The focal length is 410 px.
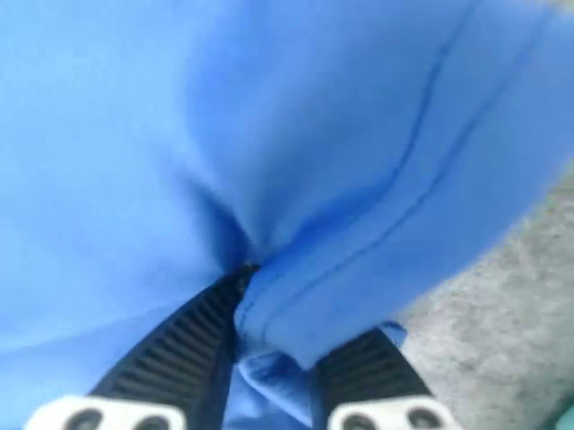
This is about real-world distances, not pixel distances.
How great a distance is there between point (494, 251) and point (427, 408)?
2.42 inches

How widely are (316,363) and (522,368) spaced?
0.317 feet

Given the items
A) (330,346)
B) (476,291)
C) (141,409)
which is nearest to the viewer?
(141,409)

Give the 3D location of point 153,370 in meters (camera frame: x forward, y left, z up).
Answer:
(0.087, 0.028, -0.034)

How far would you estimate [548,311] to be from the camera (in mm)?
130

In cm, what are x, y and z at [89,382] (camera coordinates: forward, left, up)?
(15.0, 7.2, -6.3)

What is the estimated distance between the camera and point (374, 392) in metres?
0.082

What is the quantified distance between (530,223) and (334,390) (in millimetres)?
73

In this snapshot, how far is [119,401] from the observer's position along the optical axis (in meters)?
0.075

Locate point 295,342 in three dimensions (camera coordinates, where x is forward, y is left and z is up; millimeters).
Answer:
(107, -3, -34)

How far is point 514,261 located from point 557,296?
0.022m

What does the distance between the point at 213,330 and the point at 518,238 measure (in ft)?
0.289

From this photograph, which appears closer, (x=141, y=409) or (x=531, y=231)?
(x=141, y=409)

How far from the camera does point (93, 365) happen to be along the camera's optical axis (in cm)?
14.9

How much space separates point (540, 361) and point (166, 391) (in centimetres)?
13.1

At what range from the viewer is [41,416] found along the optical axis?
0.069 metres

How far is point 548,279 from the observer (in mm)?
123

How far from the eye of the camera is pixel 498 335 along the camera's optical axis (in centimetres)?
13.7

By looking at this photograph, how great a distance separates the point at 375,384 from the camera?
0.277 feet

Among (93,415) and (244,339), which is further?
(244,339)

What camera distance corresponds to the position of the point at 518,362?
0.144 metres

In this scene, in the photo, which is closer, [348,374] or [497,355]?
[348,374]

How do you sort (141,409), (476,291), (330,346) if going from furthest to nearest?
(476,291), (330,346), (141,409)
